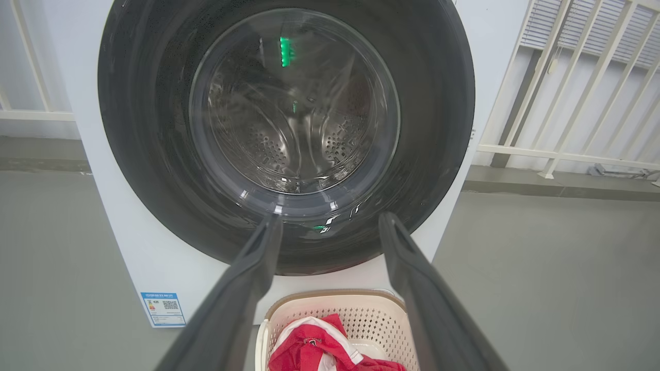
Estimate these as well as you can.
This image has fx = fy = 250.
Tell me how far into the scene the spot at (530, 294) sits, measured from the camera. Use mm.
Roughly 807 millimetres
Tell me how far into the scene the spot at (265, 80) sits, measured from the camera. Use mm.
Roughly 365 millimetres
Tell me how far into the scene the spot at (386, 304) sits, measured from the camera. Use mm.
Roughly 558 millimetres
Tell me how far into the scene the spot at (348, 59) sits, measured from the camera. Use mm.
Roughly 343 millimetres
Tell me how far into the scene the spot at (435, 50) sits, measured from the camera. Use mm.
Roughly 309 millimetres
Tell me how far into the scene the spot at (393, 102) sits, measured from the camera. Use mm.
Roughly 365 millimetres
